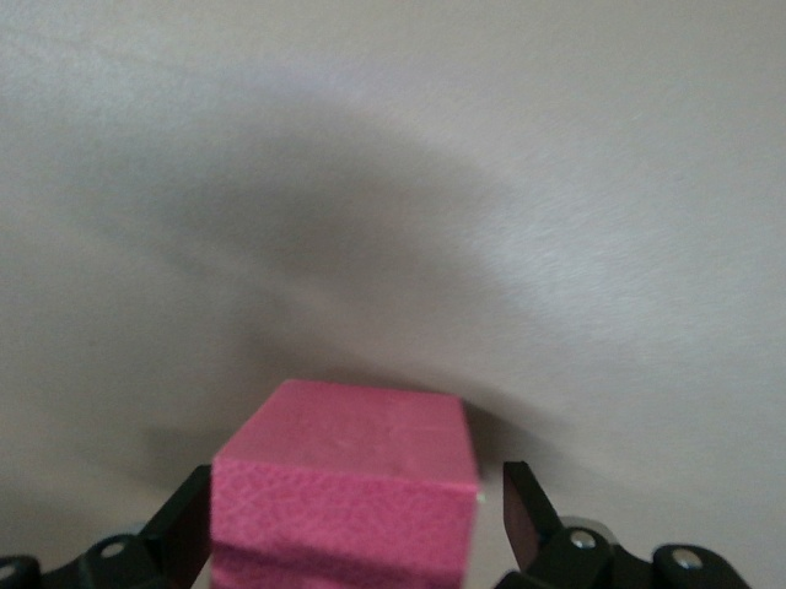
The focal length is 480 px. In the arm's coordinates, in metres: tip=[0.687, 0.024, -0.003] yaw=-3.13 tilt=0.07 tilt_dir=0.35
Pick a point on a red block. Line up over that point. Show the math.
Red block: pixel (350, 492)
Going straight down, the gripper lands at: (364, 469)
Error right in the image ≈ 0.004 m
Error up in the image ≈ 0.025 m, after correcting for the viewing angle (in raw pixels, the point is below the landing spot)
Image right, in the arm's axes = (cos(yaw), sin(yaw)) = (cos(-3.13), sin(-3.13)) = (-1.000, -0.012)
Image up, in the arm's axes = (-sin(yaw), cos(yaw)) = (0.012, -1.000)
Move = error right · image right + error up · image up = 0.004 · (-1.000, -0.012) + 0.025 · (0.012, -1.000) = (-0.004, -0.025) m
Goal = tip + move = (0.687, 0.024) + (-0.004, -0.025) = (0.683, -0.001) m
Distance to move = √((-0.004)² + (-0.025)²) = 0.025 m
Lined up already (within 0.02 m)? 0.025 ≥ 0.02, so no
